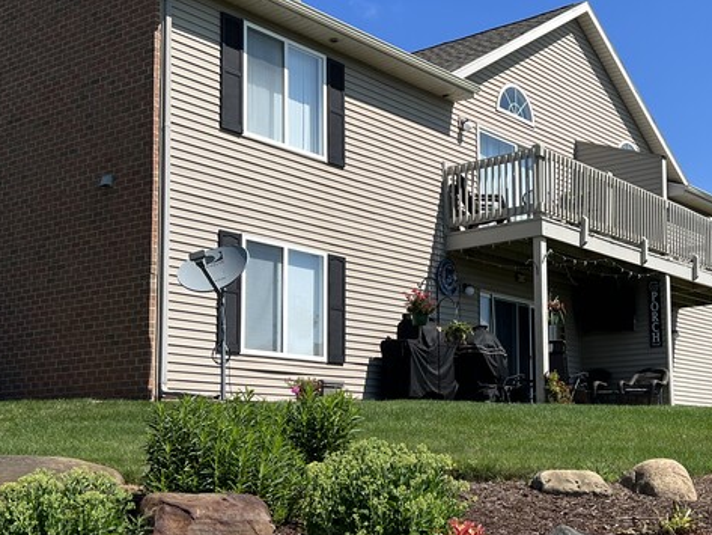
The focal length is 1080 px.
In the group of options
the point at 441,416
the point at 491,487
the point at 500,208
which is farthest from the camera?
the point at 500,208

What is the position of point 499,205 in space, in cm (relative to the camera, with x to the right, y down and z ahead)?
(219, -94, 1648)

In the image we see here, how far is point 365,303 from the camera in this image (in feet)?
49.0

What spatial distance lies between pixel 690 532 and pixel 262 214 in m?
9.13

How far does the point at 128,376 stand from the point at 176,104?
3189mm

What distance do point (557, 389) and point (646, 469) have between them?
1018 cm

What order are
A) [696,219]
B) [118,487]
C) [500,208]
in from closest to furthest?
1. [118,487]
2. [500,208]
3. [696,219]

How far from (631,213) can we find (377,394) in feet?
19.7

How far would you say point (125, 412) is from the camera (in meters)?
11.0

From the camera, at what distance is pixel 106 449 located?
8505 millimetres

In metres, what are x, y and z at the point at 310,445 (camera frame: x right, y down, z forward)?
(-0.27, 1.09, 6.67)

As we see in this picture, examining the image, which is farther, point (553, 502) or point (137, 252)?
point (137, 252)

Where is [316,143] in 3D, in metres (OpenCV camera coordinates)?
(-0.50, -1.65, 14.80)

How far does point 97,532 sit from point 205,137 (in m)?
8.55

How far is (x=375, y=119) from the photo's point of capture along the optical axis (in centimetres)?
1576

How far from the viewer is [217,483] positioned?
5836 mm

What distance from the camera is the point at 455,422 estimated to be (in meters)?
10.5

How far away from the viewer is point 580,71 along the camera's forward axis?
2128 cm

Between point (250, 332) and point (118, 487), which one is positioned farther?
point (250, 332)

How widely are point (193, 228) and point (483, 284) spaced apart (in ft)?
19.7

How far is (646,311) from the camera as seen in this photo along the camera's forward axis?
18.8 m

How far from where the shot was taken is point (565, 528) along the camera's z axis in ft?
18.2
